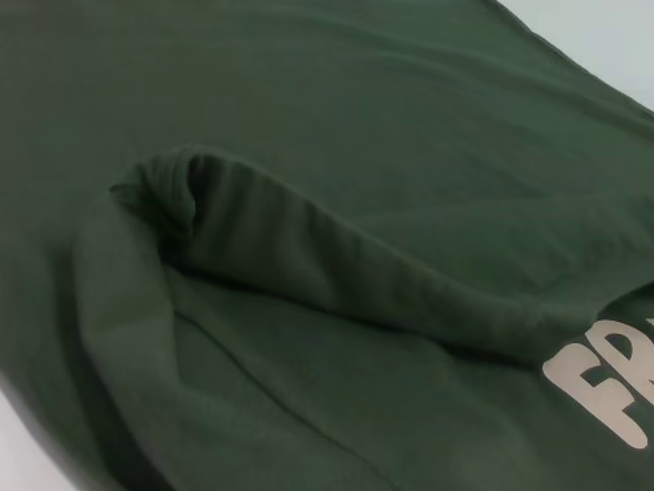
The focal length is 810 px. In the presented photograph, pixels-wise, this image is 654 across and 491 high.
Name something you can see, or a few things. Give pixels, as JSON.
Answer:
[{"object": "shirt", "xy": [301, 193]}]

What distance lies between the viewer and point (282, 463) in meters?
0.24

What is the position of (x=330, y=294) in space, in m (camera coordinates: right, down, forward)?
(0.001, 0.019, 0.308)

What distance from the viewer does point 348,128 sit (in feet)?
1.42

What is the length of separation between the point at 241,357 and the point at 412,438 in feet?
0.21

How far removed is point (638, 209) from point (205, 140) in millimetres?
257

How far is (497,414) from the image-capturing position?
295 millimetres

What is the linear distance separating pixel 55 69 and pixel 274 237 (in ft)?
0.52

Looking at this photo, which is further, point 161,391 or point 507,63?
point 507,63

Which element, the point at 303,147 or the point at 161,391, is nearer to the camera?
the point at 161,391

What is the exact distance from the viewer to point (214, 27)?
478 millimetres

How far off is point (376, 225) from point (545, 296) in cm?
8.2

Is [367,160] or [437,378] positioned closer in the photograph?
[437,378]

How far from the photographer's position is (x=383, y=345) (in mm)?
302

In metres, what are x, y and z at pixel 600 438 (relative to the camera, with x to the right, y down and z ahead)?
(0.102, 0.072, 0.304)

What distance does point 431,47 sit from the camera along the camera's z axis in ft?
1.87

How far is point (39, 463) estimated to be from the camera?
0.730ft

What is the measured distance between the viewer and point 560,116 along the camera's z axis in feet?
1.80
